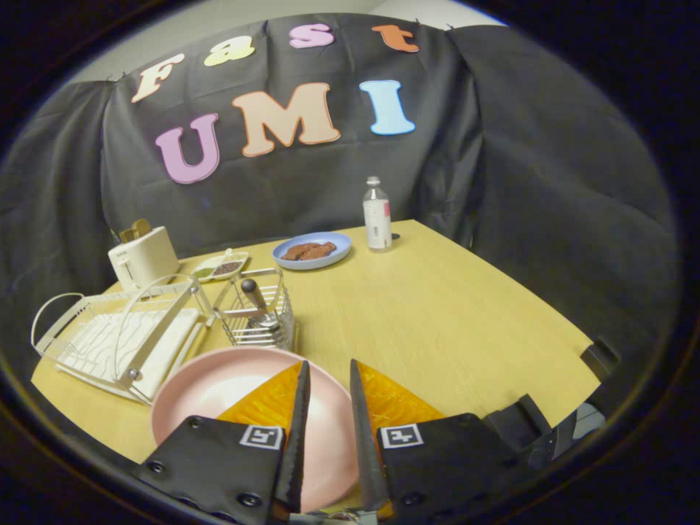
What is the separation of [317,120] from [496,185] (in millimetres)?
699

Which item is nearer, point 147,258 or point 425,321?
point 425,321

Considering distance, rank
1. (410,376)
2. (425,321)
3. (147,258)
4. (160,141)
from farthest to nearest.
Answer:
(160,141), (147,258), (425,321), (410,376)

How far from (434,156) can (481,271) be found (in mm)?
556

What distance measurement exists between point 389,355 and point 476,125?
95.9 cm

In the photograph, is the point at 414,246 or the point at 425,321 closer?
the point at 425,321

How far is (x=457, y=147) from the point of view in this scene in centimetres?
71.6

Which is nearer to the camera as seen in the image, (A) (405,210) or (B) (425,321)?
(B) (425,321)

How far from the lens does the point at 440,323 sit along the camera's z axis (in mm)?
322

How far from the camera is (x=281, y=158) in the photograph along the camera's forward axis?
0.73m

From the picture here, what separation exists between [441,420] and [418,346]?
0.774 ft

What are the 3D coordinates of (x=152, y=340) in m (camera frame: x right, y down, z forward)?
(-0.232, 0.104, 0.196)

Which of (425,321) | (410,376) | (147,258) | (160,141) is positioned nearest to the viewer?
(410,376)

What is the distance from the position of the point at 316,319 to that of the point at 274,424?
29.9 cm

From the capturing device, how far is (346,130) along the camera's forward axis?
2.315 ft

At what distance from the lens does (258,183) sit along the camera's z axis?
75.2 centimetres

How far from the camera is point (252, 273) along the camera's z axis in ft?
1.05

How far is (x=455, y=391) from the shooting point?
212 mm

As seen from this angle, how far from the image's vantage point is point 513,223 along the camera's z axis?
716 mm

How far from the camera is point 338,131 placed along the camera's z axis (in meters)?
0.71

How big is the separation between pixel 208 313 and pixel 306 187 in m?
0.58

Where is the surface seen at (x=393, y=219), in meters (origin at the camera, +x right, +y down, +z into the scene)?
(0.154, -0.176, 0.825)

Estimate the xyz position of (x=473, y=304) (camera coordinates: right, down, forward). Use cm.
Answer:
(20.2, 7.5, 34.7)
